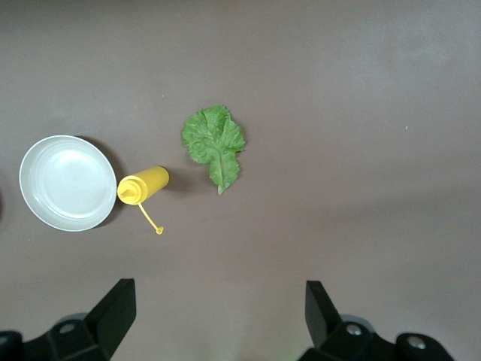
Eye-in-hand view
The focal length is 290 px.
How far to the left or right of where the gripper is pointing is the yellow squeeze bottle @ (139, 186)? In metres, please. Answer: 0.151 m left
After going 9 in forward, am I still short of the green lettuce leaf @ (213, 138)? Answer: yes
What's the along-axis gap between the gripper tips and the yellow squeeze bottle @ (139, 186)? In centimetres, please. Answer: 30.8 cm
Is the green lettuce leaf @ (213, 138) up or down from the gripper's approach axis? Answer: up
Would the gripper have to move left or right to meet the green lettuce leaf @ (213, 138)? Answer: left
